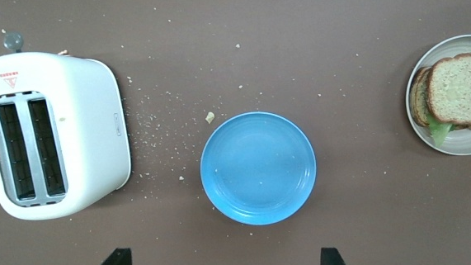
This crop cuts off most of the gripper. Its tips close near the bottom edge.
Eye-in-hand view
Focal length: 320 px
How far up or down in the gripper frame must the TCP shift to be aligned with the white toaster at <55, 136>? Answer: 1.5 in up.
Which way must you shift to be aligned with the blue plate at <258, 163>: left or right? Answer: Right.
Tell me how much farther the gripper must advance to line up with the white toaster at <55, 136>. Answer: About 9.6 in.
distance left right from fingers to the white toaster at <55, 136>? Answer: 9.2 in to the left.
